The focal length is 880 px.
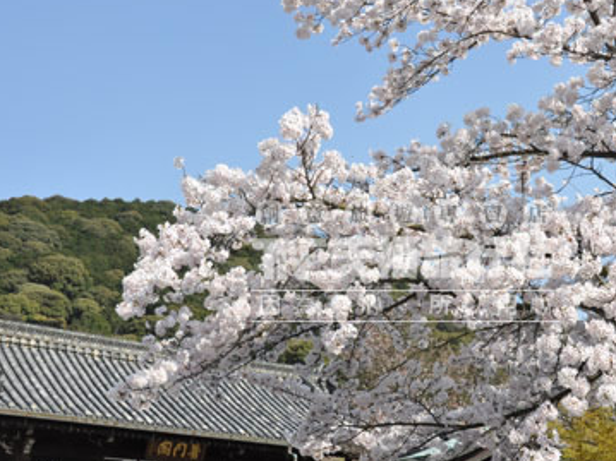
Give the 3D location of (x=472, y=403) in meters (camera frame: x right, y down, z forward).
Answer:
(1.81, 1.91, 9.50)

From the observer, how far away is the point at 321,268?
8.50m

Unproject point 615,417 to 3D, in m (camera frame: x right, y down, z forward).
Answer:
(4.56, 2.78, 12.64)

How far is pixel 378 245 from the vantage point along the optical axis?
8534mm

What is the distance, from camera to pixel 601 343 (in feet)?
24.5

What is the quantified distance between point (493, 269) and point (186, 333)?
3300 mm

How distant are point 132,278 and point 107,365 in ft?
50.3

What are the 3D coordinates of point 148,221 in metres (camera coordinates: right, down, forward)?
(-14.05, -0.73, 79.23)

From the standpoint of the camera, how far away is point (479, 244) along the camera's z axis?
330 inches

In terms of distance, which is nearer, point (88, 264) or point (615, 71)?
point (615, 71)

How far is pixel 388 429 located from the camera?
33.7 ft

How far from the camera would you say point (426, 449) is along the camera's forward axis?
39.6 feet

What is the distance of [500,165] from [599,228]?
198cm

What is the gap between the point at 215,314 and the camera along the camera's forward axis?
8.60m

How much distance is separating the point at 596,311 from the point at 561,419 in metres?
4.84

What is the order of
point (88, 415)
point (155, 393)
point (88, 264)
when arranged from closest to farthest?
point (155, 393) < point (88, 415) < point (88, 264)

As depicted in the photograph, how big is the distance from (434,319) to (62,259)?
62806mm

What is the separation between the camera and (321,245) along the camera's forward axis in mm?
8709

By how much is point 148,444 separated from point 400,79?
12486 millimetres

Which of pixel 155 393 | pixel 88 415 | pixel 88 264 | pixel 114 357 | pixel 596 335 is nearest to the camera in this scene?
pixel 596 335

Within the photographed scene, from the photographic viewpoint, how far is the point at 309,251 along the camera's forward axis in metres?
8.67

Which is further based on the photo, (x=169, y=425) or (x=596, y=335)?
(x=169, y=425)
